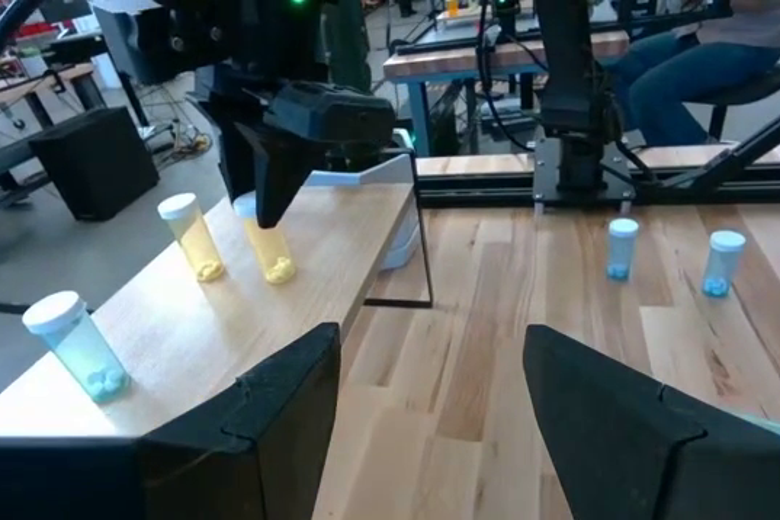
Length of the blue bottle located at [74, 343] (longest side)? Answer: It's 0.065 m long.
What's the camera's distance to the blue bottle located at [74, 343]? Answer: Maybe 0.242 m.
